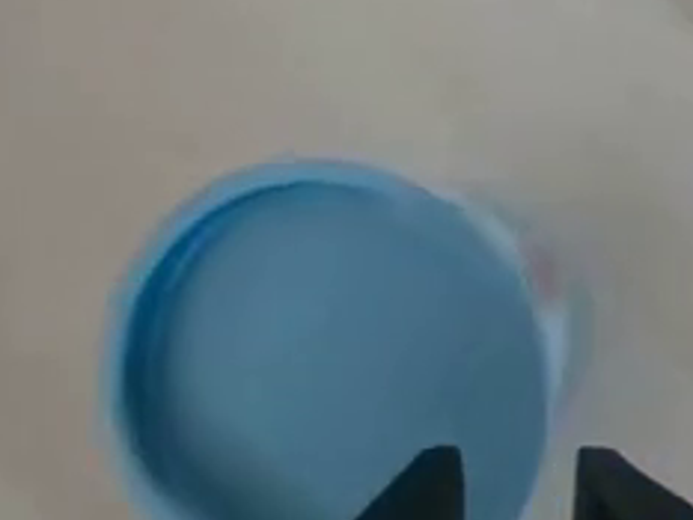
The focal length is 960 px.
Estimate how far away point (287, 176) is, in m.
0.132
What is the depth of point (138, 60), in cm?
22.2
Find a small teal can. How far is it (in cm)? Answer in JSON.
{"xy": [349, 313], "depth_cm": 13.5}
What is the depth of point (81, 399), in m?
0.233
